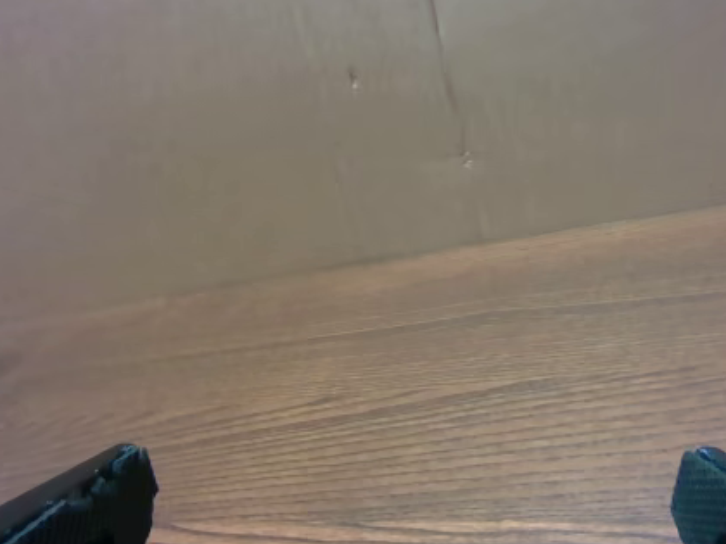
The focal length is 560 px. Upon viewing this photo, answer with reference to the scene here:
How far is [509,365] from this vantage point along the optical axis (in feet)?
1.380

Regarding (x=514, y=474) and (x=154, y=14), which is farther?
(x=154, y=14)

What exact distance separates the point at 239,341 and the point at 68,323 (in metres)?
0.366

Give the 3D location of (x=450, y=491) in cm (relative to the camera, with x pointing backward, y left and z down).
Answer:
(-33.2, -5.3, 13.1)

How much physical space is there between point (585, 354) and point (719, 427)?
109 millimetres

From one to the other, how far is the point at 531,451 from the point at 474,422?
5.0 cm

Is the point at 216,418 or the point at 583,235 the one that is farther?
the point at 583,235

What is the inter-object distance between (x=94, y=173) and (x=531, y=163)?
54.7 cm

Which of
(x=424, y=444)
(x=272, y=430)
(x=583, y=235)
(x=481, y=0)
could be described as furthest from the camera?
(x=583, y=235)

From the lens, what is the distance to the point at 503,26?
534 millimetres

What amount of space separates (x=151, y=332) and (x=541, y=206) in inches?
19.08

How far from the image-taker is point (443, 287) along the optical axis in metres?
0.571

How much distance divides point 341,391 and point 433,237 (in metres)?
0.257

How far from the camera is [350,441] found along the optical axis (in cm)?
40.3

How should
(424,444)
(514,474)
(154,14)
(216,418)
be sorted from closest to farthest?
(514,474)
(424,444)
(216,418)
(154,14)

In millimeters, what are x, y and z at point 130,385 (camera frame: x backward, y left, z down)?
(-589, 233, 115)

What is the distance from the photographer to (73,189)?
2.522 feet

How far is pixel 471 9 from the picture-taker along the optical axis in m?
0.536

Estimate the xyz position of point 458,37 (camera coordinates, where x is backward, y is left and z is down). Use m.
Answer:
(-0.550, -0.097, -0.235)

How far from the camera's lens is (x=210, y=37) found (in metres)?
0.622

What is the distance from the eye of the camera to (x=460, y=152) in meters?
0.601

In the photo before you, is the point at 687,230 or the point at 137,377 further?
the point at 137,377

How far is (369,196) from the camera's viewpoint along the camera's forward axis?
2.146 feet
